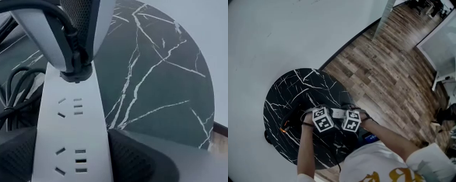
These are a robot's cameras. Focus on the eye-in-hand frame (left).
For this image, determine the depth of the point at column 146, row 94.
approximately 14.5 cm
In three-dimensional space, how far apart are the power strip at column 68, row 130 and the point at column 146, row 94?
approximately 9.7 cm
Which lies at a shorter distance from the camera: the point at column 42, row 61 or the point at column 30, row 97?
the point at column 30, row 97
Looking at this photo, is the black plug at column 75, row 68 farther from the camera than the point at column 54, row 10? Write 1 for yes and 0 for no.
1
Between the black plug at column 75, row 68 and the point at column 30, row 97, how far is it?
approximately 6.7 cm
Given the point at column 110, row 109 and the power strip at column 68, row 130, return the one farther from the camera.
the point at column 110, row 109
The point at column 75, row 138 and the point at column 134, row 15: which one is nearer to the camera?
the point at column 75, row 138
